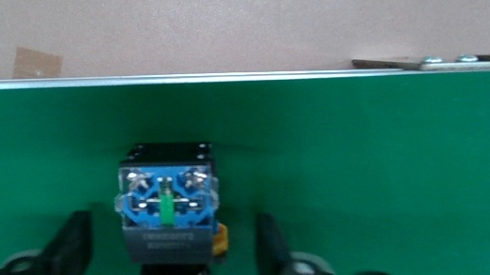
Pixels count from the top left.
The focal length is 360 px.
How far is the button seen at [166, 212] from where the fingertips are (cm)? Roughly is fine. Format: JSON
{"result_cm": 4}
